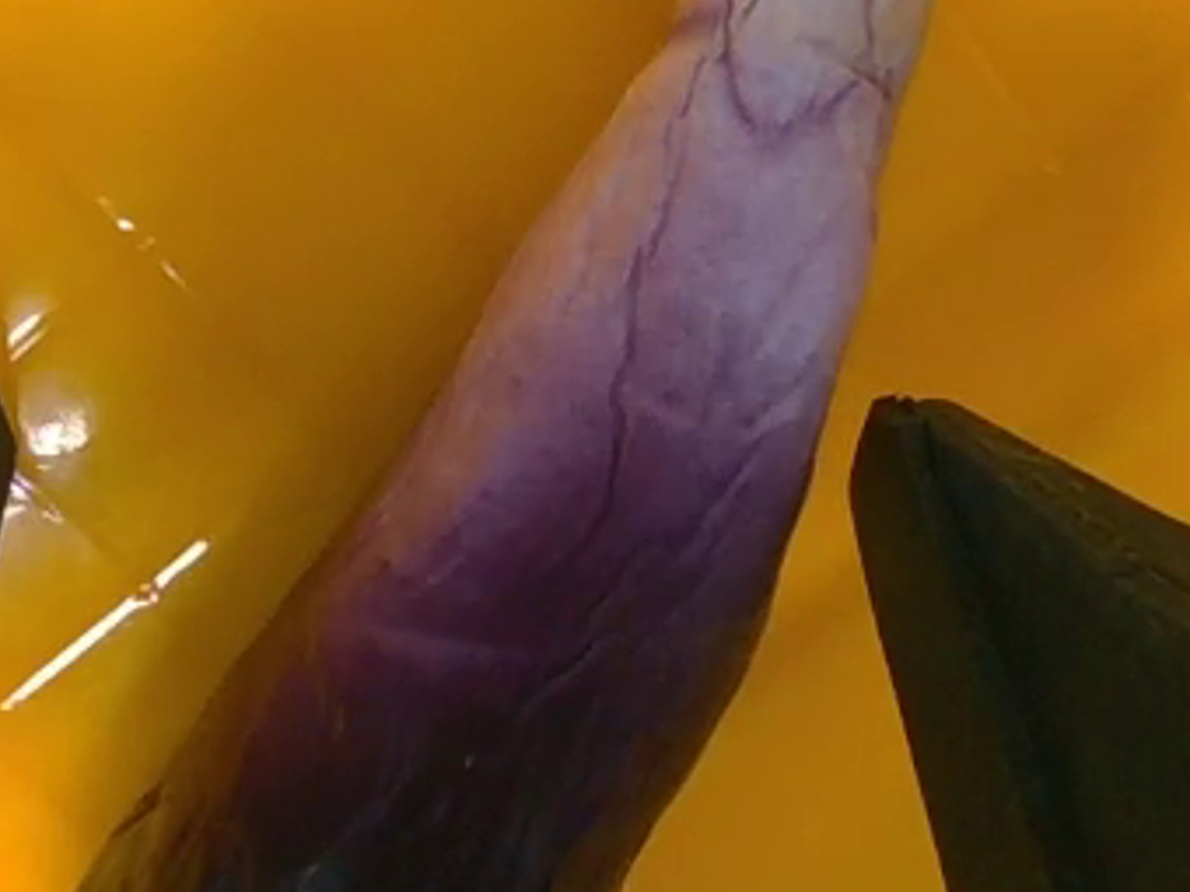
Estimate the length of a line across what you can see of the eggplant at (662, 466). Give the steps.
True size ≈ 3.0 cm
Endpoints: (471, 341), (784, 546)
Size in pixels = sqrt((784 - 471)^2 + (546 - 341)^2) = 374 px
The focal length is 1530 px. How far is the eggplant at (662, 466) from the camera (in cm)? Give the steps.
Distance from the camera = focal length * true size / size in pixels = 1530 * 3.0 / 374 = 12.3 cm
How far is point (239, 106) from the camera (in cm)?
14.6
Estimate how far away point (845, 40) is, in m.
0.115
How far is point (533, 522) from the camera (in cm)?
12.0
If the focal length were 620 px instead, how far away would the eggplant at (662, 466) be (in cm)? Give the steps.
Distance from the camera = focal length * true size / size in pixels = 620 * 3.0 / 374 = 5.0 cm
